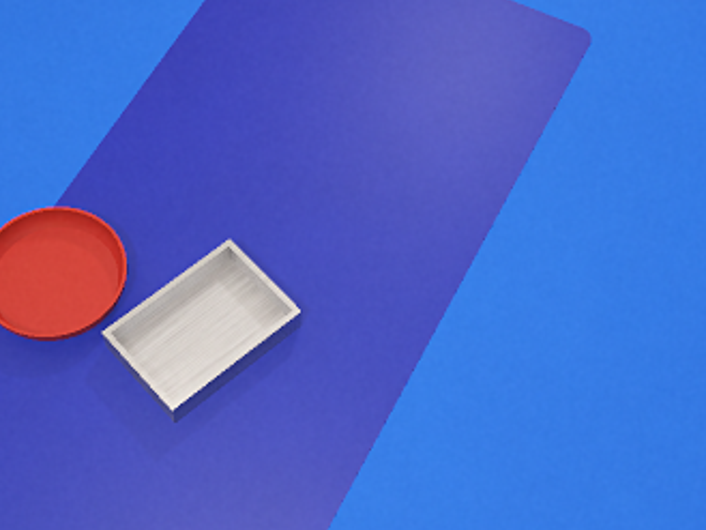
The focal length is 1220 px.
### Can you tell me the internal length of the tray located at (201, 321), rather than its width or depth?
Approximately 0.08 m.

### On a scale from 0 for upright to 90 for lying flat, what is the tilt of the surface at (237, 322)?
Approximately 90°.

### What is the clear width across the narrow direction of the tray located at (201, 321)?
Approximately 0.06 m.

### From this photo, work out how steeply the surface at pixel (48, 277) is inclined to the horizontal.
Approximately 0°.

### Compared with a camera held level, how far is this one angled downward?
Approximately 59°.

